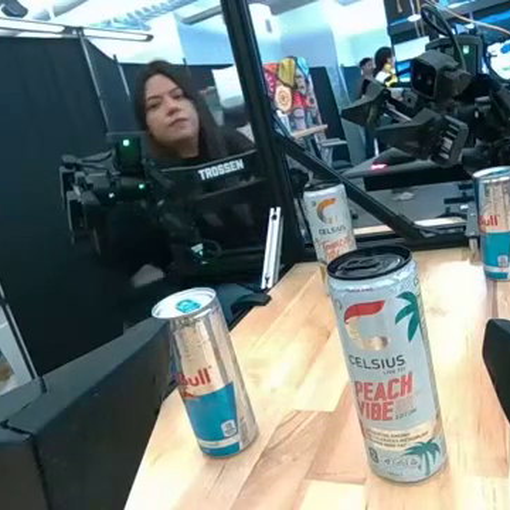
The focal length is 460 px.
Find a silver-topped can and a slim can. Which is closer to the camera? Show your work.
Silver-topped can: at (499, 189), depth: about 54.0 cm
Slim can: at (206, 369), depth: about 36.1 cm
Comparison: 36.1 < 54.0
Answer: slim can
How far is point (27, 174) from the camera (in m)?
2.14
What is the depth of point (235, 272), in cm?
90.0
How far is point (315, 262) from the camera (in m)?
0.83
